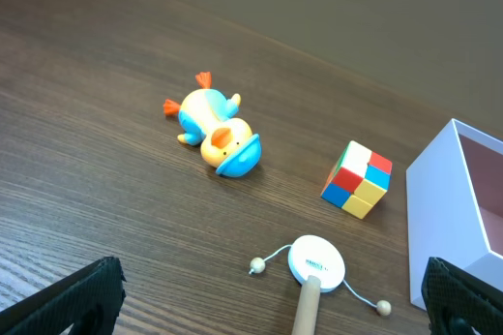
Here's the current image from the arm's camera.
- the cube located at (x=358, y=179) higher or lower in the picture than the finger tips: higher
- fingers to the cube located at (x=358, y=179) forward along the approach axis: 193 mm
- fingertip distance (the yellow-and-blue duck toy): 203 mm
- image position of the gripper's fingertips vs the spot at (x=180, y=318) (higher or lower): higher
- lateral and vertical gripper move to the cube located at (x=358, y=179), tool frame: right by 81 mm, then down by 76 mm
